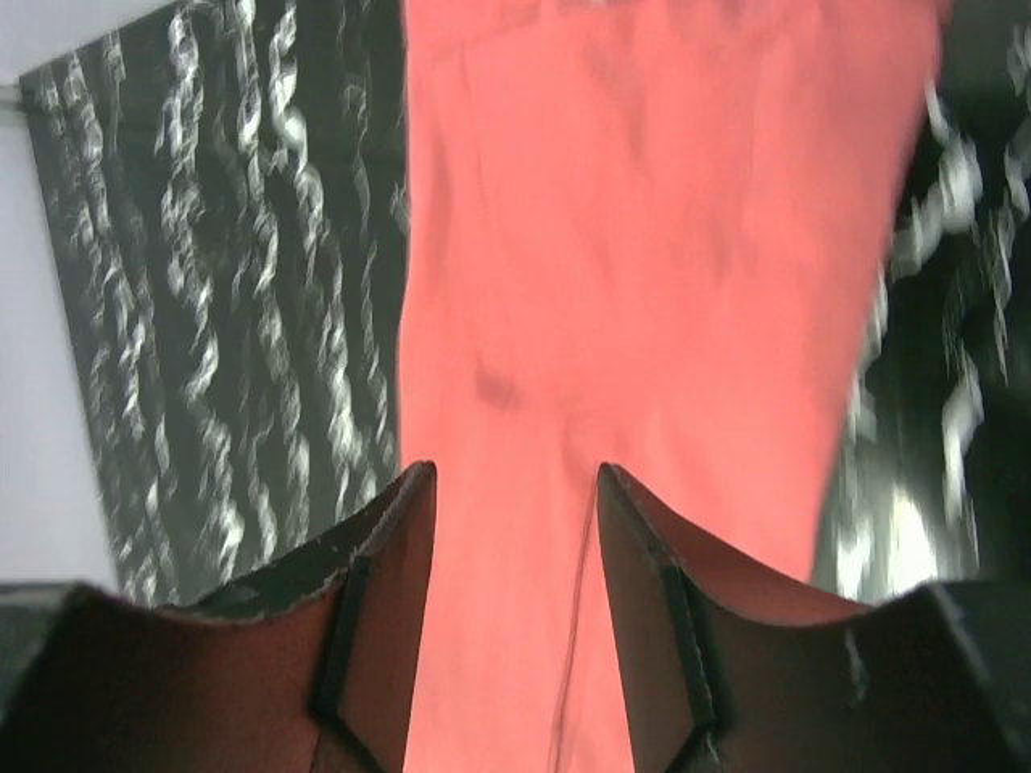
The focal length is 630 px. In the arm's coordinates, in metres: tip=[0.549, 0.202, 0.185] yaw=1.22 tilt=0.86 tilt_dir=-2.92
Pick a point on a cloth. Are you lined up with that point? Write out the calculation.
Cloth: at (656, 184)
Spot straight below the gripper: (709, 379)
Error right in the image ≈ -0.028 m
Error up in the image ≈ 0.087 m
Image right, in the arm's axes = (cos(yaw), sin(yaw)) = (cos(1.22), sin(1.22)) = (0.344, 0.939)
Image up, in the arm's axes = (-sin(yaw), cos(yaw)) = (-0.939, 0.344)
Move = error right · image right + error up · image up = -0.028 · (0.344, 0.939) + 0.087 · (-0.939, 0.344) = (-0.091, 0.004) m
Target = tip + move = (0.549, 0.202) + (-0.091, 0.004) = (0.458, 0.206) m
Distance to move = √((-0.091)² + 0.004²) = 0.091 m
Lined up (within 0.02 m)? 0.091 ≥ 0.02, so no
